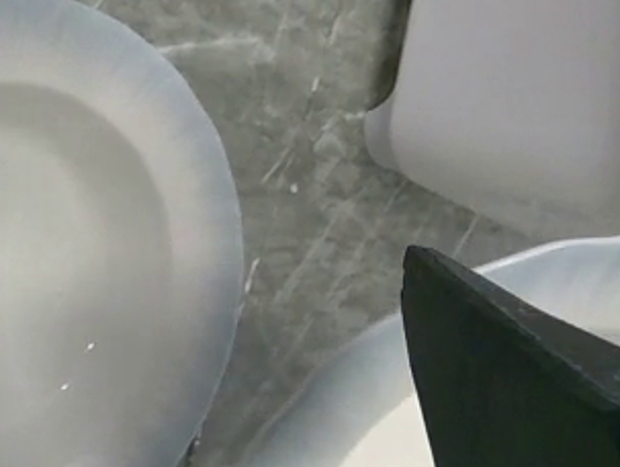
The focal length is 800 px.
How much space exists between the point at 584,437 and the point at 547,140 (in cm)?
30.1

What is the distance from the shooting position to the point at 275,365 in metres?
0.424

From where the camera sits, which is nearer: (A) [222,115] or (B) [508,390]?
(B) [508,390]

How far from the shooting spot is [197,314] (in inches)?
13.14

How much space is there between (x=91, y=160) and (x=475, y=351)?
23.5 cm

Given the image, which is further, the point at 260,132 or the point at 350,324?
the point at 350,324

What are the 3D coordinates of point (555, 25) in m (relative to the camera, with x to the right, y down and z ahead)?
(0.110, -0.094, 0.372)

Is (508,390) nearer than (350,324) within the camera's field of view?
Yes

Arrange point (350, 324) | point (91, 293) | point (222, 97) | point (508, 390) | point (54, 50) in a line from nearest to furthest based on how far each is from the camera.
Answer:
point (508, 390), point (54, 50), point (91, 293), point (222, 97), point (350, 324)

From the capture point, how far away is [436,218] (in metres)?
0.519

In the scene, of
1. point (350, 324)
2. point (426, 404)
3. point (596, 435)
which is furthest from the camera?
point (350, 324)

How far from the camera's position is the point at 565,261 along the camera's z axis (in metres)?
0.194

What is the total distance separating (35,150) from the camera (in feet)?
1.004

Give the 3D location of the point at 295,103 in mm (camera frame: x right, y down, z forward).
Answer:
(-8, -67, 414)

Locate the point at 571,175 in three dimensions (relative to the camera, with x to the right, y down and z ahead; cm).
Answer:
(11.2, -2.6, 36.2)

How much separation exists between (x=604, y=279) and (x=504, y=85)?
0.204 meters

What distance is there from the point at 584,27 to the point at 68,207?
0.235 metres

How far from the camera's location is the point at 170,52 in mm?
351

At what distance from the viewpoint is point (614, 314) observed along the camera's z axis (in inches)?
8.33

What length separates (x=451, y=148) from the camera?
41.1 cm

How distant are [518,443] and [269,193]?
0.313 metres

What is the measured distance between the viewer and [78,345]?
33.4 cm

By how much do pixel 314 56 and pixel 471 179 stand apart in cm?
10.2
